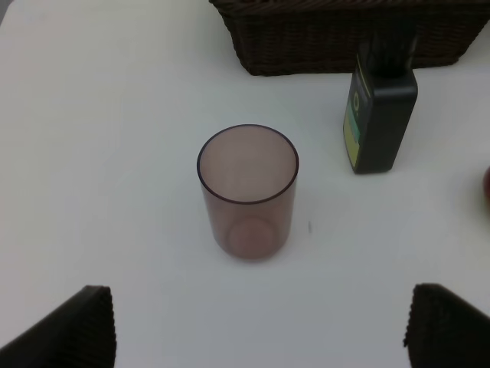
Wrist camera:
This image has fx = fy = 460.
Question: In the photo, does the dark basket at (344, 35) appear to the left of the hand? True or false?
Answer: false

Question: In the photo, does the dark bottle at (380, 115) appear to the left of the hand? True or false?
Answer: false

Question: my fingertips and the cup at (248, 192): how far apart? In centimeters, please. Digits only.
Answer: 25

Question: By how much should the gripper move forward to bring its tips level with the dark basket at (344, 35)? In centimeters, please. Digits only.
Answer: 40

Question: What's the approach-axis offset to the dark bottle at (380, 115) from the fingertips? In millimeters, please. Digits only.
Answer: 263

